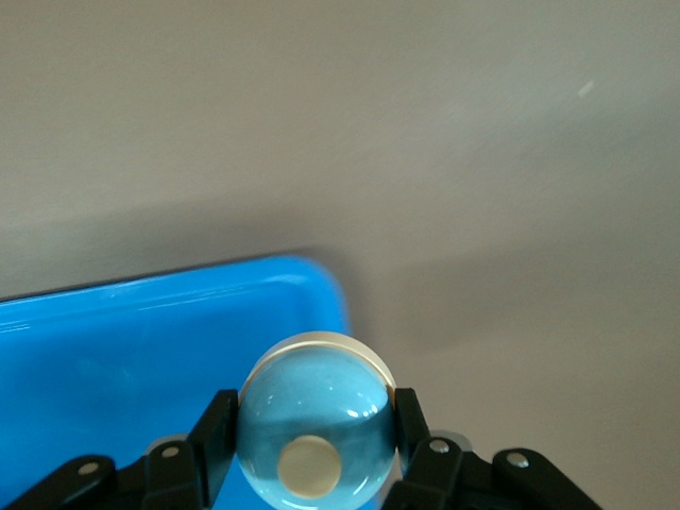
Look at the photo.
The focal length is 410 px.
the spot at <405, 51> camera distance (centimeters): 26.3
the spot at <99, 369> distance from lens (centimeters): 29.1
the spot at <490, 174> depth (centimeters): 27.8
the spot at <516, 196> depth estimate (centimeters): 28.1
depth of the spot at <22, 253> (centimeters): 27.7
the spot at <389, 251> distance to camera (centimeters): 28.5
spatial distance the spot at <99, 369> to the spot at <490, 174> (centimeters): 30.6
